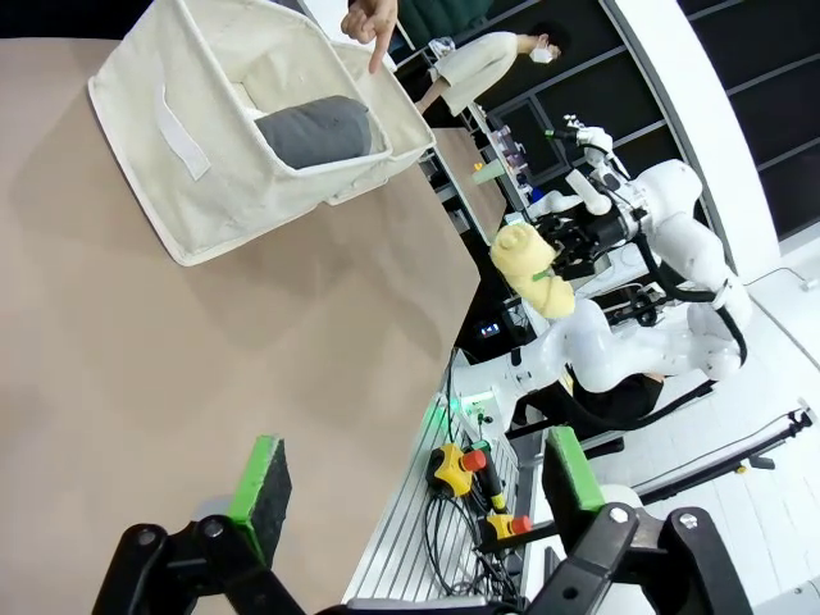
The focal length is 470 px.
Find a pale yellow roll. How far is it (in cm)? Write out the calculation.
Location: (522, 255)
Edges: (515, 290), (555, 254)
Apparent size = sqrt((555 - 515)^2 + (290 - 254)^2) = 54 px
Physical size ≈ 8.6 cm
Distance = focal length * physical size / apparent size = 470 * 8.6 / 54 = 74.9 cm
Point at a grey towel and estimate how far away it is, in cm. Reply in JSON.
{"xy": [323, 131], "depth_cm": 39.9}
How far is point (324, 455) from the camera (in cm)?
43.1
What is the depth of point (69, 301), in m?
0.26
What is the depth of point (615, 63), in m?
3.47
